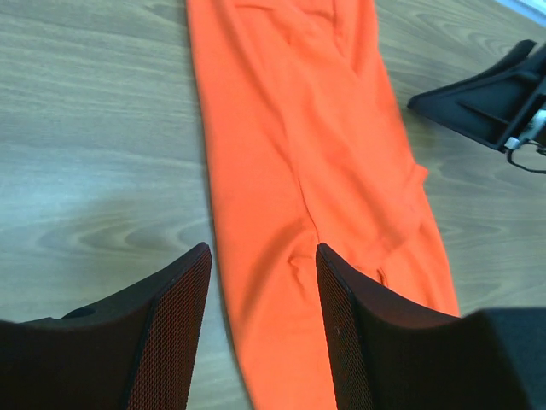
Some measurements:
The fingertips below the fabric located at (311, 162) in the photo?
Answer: Yes.
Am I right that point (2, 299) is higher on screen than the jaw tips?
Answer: No.
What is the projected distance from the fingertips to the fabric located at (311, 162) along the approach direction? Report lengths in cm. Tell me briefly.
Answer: Approx. 13.2 centimeters.
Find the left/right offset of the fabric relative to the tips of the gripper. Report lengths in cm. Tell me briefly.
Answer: For the fabric: 3.8 centimeters to the right.
